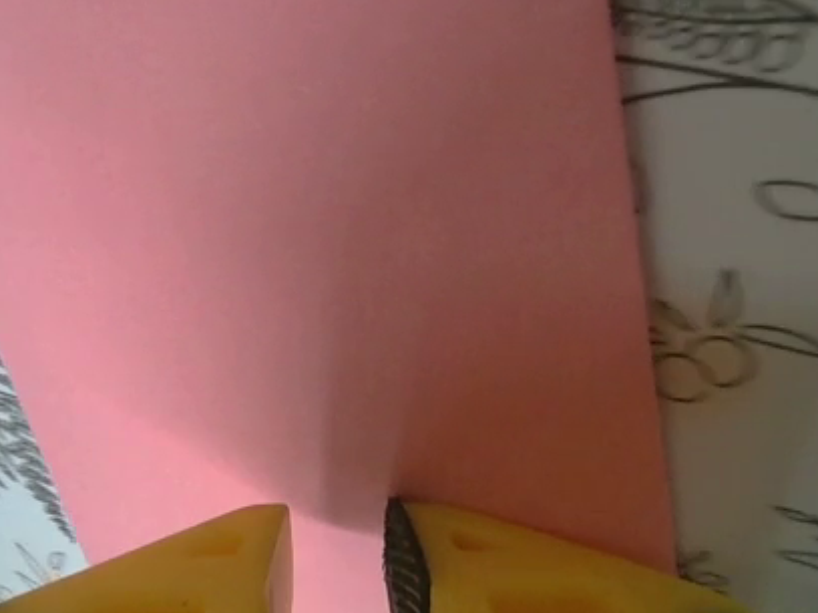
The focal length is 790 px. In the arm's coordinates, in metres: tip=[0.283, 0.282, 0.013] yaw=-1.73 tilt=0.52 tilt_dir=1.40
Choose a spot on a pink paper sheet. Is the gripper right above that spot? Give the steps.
Pink paper sheet: pixel (238, 41)
Spot straight below the gripper: (357, 524)
Error right in the image: about -0.011 m
Error up in the image: about 0.057 m
Image right, in the arm's axes = (cos(yaw), sin(yaw)) = (cos(-1.73), sin(-1.73)) = (-0.159, -0.987)
Image up, in the arm's axes = (-sin(yaw), cos(yaw)) = (0.987, -0.159)
Move = error right * image right + error up * image up = -0.011 * (-0.159, -0.987) + 0.057 * (0.987, -0.159) = (0.058, 0.002) m
Target = tip + move = (0.283, 0.282) + (0.058, 0.002) = (0.341, 0.284) m
Distance to move = sqrt(0.058^2 + 0.002^2) = 0.058 m
Lined up (within 0.02 m)? 0.058 >= 0.02, so no
